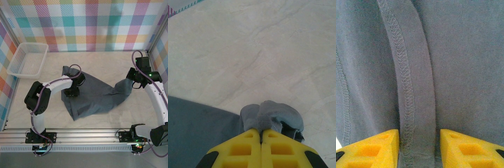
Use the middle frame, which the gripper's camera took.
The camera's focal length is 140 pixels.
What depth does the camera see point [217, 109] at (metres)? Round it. Roughly 0.35 metres.
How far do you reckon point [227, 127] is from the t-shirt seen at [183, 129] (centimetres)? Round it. roughly 12 centimetres
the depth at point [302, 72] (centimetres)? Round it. That's 32 centimetres.
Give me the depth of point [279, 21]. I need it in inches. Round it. Roughly 14 inches.
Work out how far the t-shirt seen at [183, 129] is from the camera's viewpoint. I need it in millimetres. Roughly 363 millimetres from the viewpoint.
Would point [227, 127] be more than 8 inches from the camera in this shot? yes
